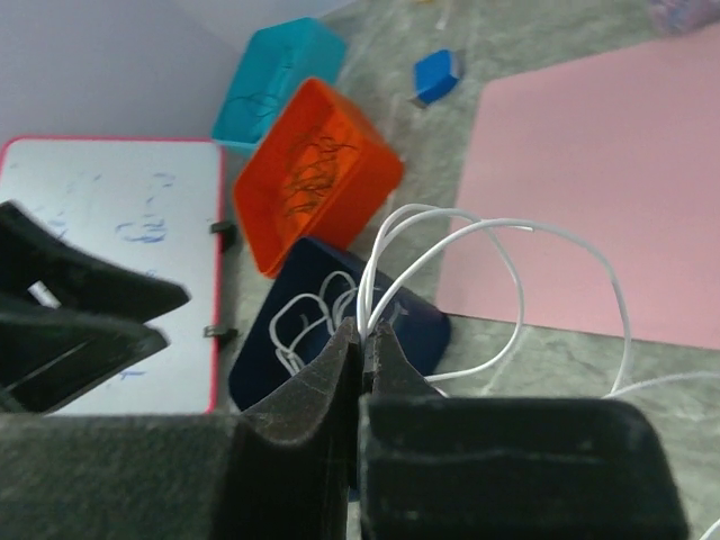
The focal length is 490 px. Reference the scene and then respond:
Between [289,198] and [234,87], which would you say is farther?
[234,87]

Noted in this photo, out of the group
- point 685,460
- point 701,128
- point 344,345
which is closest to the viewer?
point 344,345

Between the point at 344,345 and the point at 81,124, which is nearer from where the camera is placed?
the point at 344,345

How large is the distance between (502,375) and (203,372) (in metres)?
0.39

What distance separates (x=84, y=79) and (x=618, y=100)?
30.28 inches

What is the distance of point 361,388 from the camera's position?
94mm

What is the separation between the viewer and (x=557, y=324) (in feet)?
1.08

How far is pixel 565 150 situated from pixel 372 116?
25.7cm

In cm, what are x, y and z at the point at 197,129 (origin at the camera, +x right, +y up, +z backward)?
(-29.3, 25.3, -89.8)

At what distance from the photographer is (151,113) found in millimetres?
843

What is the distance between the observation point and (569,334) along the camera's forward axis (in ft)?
1.06

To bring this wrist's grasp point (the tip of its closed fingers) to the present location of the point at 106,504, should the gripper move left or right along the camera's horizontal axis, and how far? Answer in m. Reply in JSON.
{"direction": "left", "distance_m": 0.019}

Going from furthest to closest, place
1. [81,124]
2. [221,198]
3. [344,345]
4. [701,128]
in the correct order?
1. [81,124]
2. [221,198]
3. [701,128]
4. [344,345]

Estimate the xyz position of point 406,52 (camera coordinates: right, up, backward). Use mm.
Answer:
(53, 247, -549)

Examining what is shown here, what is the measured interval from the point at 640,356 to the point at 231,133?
2.163 feet

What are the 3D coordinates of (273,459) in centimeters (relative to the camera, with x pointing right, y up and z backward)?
(-0.7, -1.6, -4.2)

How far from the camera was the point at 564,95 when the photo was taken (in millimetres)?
379

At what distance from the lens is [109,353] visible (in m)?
0.27

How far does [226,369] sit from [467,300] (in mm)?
365

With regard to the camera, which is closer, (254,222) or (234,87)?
(254,222)

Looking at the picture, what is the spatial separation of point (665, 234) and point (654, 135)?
0.07m

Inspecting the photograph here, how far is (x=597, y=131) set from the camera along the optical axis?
349 millimetres

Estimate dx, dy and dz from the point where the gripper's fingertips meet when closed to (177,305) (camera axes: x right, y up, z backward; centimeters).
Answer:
(-12.2, -0.5, -17.6)

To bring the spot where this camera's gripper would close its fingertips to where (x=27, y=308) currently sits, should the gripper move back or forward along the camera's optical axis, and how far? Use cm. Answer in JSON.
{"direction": "forward", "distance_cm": 11.0}

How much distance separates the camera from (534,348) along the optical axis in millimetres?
340

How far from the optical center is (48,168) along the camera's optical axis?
700 mm

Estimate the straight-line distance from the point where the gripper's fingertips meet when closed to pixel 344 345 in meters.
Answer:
0.04
